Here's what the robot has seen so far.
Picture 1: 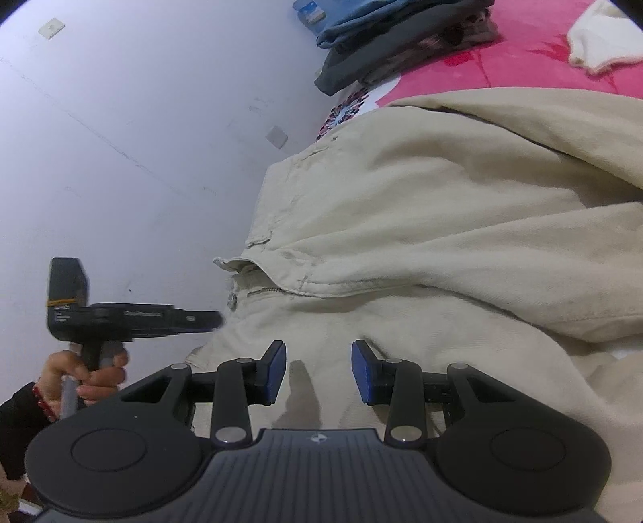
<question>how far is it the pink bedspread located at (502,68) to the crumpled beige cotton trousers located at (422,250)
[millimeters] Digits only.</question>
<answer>252</answer>
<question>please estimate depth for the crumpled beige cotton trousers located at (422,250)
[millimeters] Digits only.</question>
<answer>157</answer>
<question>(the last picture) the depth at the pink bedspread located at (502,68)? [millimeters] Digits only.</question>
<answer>215</answer>
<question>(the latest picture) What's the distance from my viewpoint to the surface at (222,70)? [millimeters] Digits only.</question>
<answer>948</answer>
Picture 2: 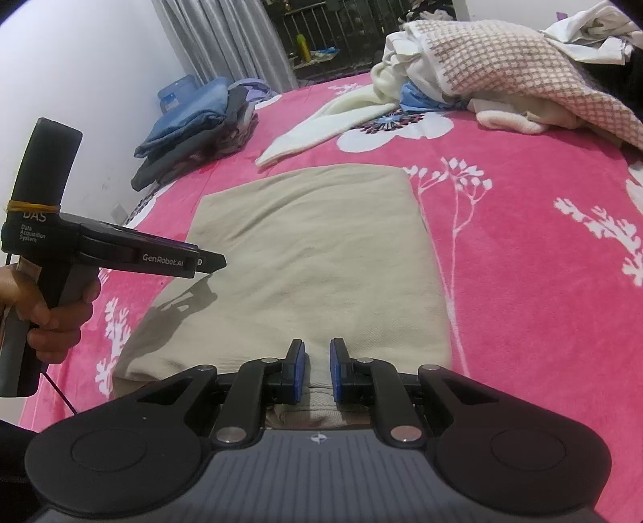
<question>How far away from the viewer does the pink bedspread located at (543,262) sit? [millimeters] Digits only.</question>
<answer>175</answer>
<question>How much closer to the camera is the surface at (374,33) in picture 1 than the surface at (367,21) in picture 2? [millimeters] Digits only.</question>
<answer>1969</answer>
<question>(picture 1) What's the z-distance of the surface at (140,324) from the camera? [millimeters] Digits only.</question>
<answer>239</answer>
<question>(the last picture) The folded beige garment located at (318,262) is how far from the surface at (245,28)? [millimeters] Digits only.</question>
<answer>1770</answer>
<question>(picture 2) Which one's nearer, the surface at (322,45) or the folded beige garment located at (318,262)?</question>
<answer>folded beige garment located at (318,262)</answer>
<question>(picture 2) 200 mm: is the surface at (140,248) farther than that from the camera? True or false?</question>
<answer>false</answer>
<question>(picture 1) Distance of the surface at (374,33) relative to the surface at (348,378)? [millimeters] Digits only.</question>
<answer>430</answer>
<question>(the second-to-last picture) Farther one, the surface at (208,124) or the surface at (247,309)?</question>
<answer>surface at (208,124)</answer>
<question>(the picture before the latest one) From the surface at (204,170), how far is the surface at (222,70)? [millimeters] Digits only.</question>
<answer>446</answer>
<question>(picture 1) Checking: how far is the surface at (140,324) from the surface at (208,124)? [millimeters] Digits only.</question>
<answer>962</answer>
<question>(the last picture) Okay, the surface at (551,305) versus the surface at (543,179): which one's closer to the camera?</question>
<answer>surface at (551,305)</answer>
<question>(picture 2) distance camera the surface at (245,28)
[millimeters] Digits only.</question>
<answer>1228</answer>
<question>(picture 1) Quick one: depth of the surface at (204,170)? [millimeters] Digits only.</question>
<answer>963</answer>
